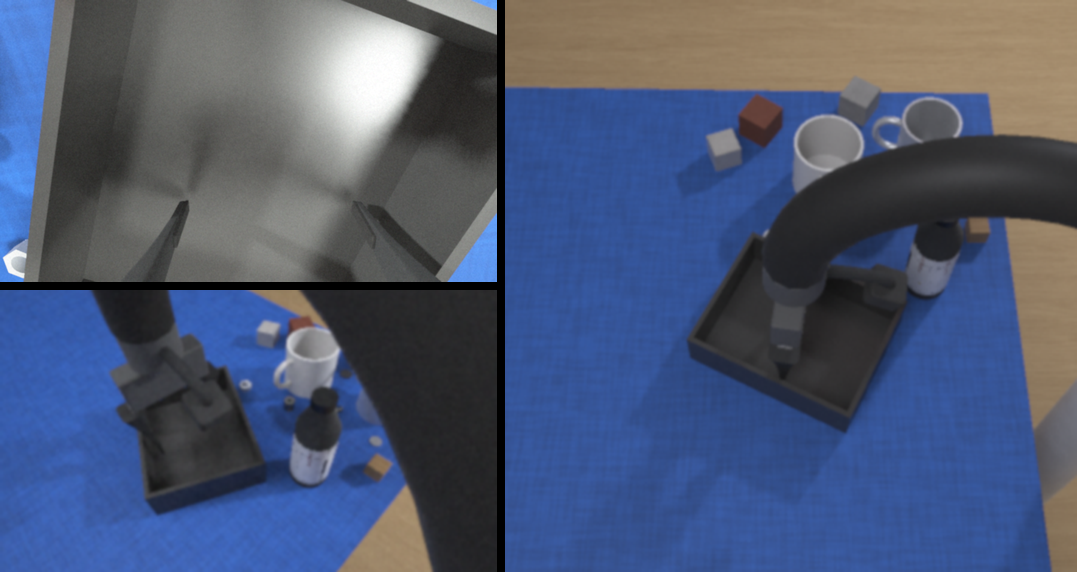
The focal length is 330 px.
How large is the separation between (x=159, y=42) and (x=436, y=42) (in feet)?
0.42

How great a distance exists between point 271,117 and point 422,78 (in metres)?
0.07

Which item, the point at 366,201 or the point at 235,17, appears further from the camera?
the point at 366,201

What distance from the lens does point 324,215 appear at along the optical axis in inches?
7.34

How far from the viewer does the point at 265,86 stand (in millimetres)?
161

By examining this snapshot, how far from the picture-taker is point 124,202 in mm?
187

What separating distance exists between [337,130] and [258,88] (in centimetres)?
4.6

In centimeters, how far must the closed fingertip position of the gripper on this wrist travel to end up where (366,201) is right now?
5.4

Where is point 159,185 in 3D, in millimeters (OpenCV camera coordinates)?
(-50, 25, 183)

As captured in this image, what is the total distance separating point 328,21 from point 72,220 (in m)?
0.15

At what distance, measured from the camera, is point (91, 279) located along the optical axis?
208mm

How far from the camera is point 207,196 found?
184 millimetres

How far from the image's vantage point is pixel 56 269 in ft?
0.51

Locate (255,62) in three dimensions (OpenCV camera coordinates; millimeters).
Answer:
(3, -37, 158)

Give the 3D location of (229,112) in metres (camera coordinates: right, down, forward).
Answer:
(-0.010, -0.014, 0.167)

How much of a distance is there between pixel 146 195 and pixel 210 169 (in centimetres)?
4.1

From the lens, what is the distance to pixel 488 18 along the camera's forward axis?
9.8 cm

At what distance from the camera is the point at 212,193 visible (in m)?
0.18

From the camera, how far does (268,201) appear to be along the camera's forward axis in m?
0.18

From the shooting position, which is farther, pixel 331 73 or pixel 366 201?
pixel 366 201

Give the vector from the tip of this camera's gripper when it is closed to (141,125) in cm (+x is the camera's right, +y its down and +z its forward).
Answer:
(-6.7, -4.3, -0.6)

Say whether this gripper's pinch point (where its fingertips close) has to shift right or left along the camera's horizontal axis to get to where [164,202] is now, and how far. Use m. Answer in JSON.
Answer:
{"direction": "left", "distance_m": 0.060}

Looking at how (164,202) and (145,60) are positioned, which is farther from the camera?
(164,202)

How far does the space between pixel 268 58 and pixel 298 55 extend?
1.5 cm
